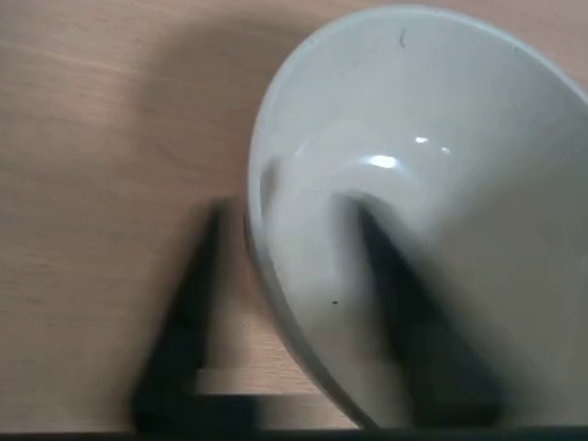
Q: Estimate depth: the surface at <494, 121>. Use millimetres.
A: Maybe 151 millimetres.
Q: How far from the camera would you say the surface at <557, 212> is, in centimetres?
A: Roughly 15.5 centimetres.
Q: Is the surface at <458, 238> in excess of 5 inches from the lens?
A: Yes
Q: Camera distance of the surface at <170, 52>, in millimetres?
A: 156 millimetres, roughly.
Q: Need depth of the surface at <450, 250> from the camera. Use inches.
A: Around 6.7 inches.
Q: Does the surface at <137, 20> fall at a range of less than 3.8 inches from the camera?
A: No
